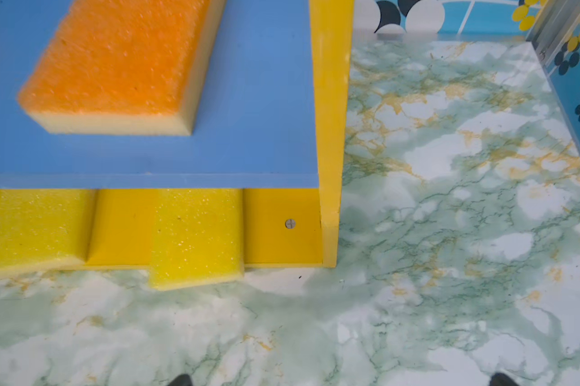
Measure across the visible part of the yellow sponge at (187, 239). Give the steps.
Real size ~ 7.4 cm
Endpoints: (153, 239), (243, 239)
Apparent size = 243 - 153 = 90 px
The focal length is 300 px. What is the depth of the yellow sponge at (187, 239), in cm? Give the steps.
Distance from the camera = focal length * real size / apparent size = 300 * 7.4 / 90 = 24.7 cm
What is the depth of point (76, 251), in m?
0.250
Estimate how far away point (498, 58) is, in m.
0.420
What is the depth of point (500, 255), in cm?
29.7
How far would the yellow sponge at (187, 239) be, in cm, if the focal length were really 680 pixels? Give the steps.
Distance from the camera = focal length * real size / apparent size = 680 * 7.4 / 90 = 55.9 cm
